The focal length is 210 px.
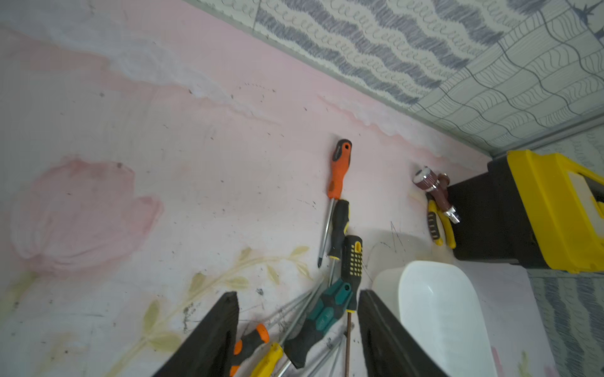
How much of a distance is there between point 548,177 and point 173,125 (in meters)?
0.54

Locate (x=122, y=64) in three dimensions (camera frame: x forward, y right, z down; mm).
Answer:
(267, -222, -141)

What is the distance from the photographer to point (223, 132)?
0.29 m

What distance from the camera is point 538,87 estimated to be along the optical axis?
47.2cm

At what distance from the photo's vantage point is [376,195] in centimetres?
37.7

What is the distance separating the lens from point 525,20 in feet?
1.18

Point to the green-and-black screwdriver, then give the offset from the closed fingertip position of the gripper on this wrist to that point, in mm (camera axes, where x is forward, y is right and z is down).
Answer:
[326, 313], offset (147, 32, 89)

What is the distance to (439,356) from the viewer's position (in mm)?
322

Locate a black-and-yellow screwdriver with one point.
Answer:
(351, 258)

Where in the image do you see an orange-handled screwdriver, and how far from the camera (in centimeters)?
[340, 170], 34.0 centimeters

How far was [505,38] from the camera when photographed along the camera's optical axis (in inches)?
15.13

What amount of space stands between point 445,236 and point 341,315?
0.30m

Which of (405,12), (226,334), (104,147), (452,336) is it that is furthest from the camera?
(405,12)

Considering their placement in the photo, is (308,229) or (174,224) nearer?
(174,224)

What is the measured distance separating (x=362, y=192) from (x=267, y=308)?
0.23 metres

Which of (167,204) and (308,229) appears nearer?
(167,204)

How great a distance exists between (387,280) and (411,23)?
1.305 feet

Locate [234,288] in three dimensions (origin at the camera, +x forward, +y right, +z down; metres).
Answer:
(0.241, -0.072, 0.111)

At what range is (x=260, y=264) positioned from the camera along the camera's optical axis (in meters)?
0.26

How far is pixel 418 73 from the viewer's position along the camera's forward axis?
45.0cm
